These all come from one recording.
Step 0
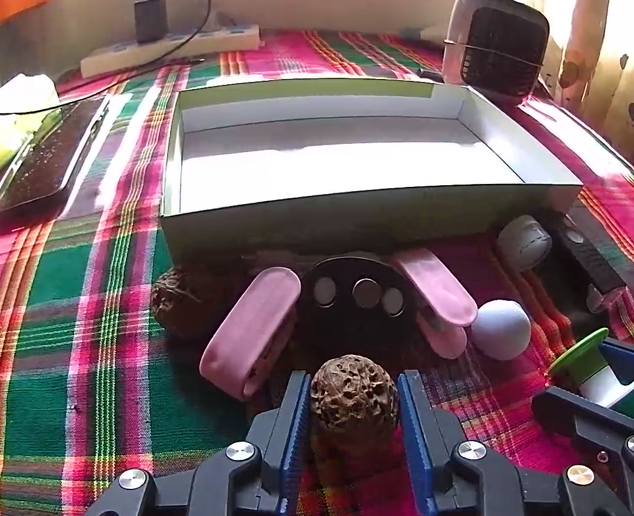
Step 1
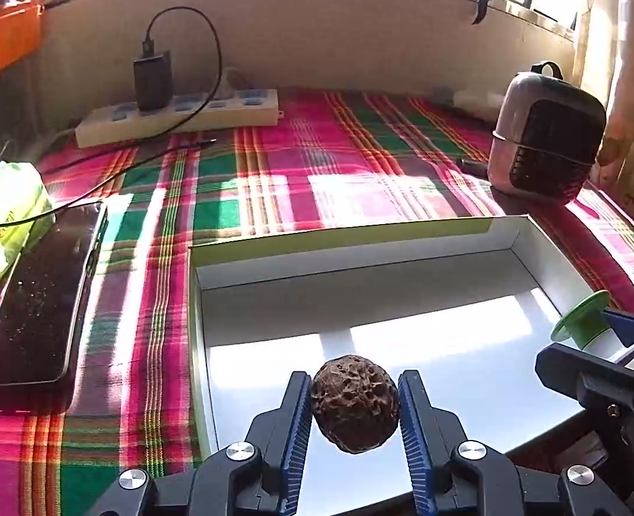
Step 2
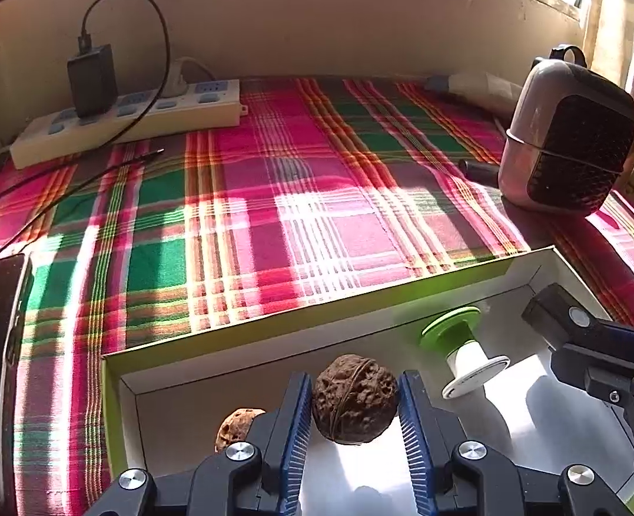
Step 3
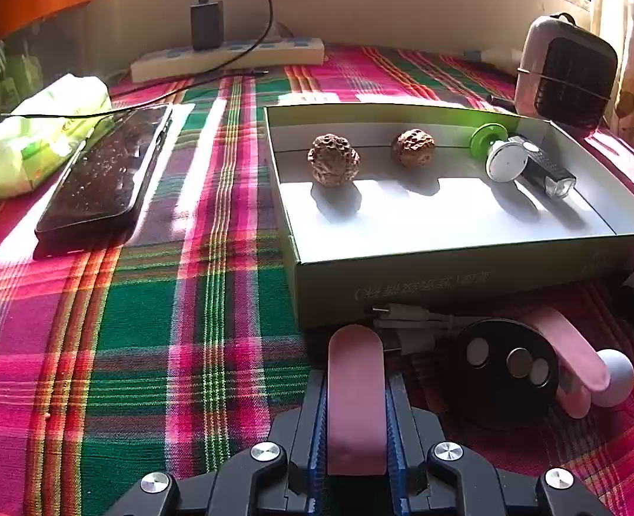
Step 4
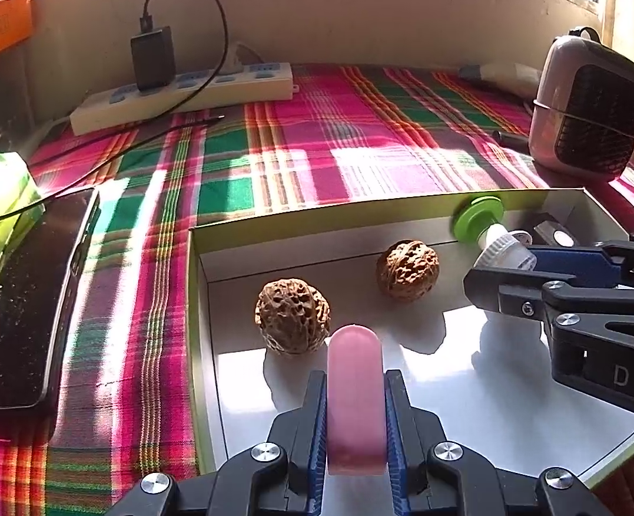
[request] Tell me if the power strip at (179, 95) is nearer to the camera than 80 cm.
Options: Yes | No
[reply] Yes
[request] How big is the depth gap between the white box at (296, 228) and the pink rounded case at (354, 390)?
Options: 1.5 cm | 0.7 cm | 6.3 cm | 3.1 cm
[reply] 6.3 cm
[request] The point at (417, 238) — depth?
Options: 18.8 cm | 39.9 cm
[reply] 18.8 cm
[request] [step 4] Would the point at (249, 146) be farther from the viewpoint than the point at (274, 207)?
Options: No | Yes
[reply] Yes
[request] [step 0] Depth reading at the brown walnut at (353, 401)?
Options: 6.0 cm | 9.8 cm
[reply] 9.8 cm
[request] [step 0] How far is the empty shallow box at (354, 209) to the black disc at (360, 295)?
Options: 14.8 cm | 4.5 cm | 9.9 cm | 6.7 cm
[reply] 4.5 cm
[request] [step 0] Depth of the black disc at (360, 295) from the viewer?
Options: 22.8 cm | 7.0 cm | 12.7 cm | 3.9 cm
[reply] 12.7 cm
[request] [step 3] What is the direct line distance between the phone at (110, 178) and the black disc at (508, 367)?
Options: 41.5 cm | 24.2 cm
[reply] 24.2 cm
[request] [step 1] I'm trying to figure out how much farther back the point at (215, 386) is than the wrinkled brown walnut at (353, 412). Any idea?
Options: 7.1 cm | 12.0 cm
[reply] 7.1 cm
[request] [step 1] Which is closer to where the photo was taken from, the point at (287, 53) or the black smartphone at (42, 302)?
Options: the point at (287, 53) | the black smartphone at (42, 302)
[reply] the black smartphone at (42, 302)
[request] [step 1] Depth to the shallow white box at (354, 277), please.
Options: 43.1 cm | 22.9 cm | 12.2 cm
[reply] 22.9 cm
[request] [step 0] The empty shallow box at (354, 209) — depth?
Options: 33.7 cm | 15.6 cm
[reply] 15.6 cm
